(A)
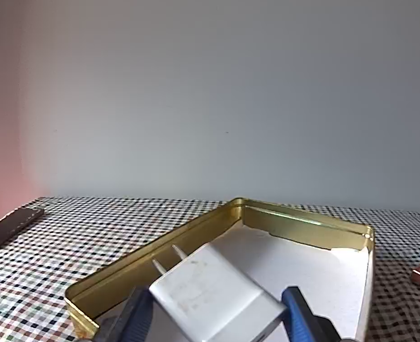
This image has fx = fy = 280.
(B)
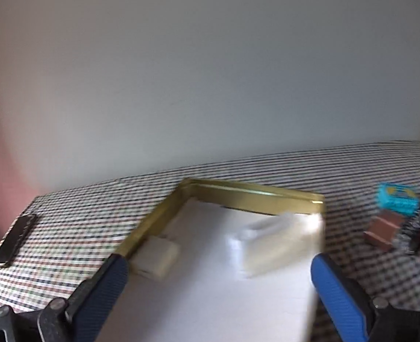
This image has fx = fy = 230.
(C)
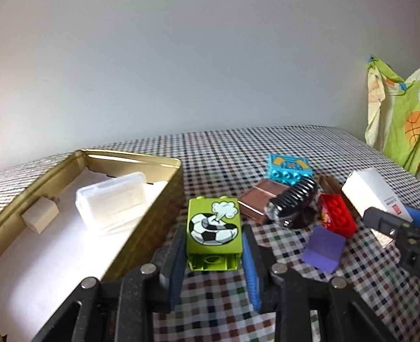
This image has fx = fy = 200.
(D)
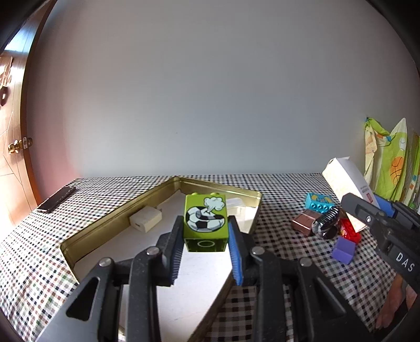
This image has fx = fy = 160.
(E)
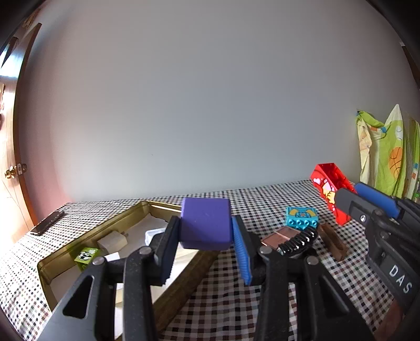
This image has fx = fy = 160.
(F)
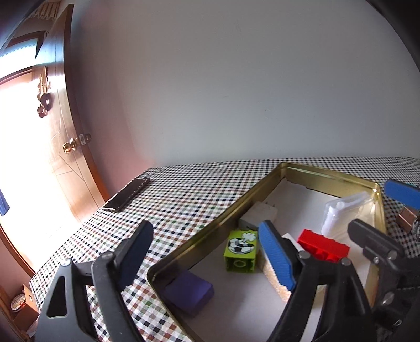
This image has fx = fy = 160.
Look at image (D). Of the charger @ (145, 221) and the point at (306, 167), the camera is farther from the point at (306, 167).
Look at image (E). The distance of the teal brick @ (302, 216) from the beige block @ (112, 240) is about 34.4 cm.
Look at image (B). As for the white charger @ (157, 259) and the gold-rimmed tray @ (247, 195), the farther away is the gold-rimmed tray.
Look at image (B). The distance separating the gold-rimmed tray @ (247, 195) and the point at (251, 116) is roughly 21.7 cm.
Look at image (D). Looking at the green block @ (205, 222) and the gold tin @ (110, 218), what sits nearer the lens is the green block.
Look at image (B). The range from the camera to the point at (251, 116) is 45.1 cm.
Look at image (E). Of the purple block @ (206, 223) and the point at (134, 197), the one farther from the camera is the point at (134, 197).
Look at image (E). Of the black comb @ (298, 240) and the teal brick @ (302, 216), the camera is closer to the black comb.
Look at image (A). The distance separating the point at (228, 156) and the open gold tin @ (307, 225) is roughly 24.5 cm.
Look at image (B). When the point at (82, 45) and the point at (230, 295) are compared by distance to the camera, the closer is the point at (230, 295).
